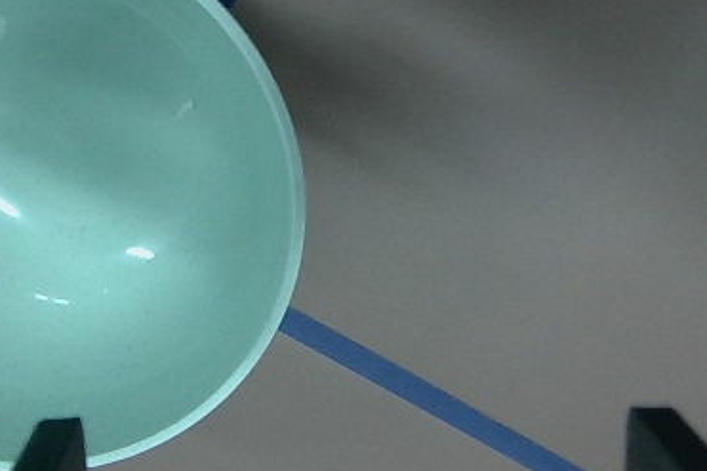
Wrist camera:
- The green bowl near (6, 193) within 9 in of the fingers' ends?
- Yep.
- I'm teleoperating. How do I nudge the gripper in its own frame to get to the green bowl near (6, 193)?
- Left by 3.8 in, up by 0.9 in and forward by 4.3 in.
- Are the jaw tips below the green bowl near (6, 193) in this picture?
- Yep.
